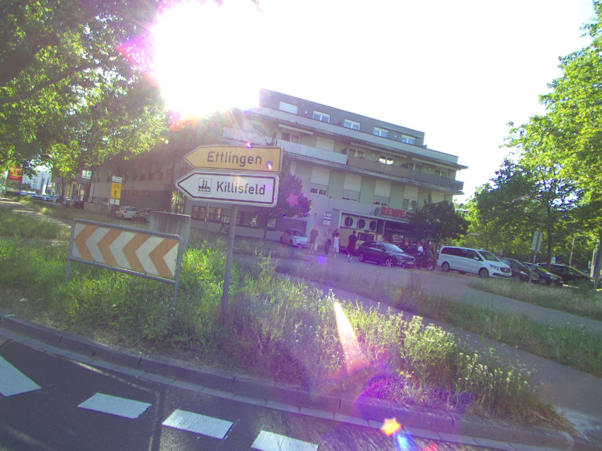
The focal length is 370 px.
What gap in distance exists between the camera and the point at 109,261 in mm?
5294

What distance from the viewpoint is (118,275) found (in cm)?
587

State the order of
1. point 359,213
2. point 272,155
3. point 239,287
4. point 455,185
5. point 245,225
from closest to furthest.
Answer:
1. point 239,287
2. point 272,155
3. point 245,225
4. point 359,213
5. point 455,185

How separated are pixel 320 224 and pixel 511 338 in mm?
32004

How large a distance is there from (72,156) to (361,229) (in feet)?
136

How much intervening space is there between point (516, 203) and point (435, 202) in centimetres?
1337

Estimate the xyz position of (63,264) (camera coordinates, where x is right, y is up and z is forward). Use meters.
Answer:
(-4.16, -0.66, 6.37)

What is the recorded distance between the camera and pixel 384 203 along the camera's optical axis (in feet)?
136

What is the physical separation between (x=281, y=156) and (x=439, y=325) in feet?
84.6

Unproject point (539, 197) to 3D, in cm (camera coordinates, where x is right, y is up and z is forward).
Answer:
(1722, 196, 2737)

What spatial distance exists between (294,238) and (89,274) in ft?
84.5

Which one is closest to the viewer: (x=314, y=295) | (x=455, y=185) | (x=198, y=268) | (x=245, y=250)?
(x=314, y=295)

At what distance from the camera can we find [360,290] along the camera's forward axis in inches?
378

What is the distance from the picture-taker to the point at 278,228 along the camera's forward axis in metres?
36.8

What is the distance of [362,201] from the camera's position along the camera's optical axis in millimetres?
40239

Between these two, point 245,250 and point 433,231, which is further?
point 433,231

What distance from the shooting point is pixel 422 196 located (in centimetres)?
4312

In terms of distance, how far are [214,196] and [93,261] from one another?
2.16 metres

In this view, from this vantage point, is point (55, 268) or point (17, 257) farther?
point (17, 257)

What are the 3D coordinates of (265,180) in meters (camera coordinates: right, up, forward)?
(-0.45, 0.55, 4.73)

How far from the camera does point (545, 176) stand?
31.1m

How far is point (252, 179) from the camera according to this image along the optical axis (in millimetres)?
4766

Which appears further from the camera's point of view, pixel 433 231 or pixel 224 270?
pixel 433 231
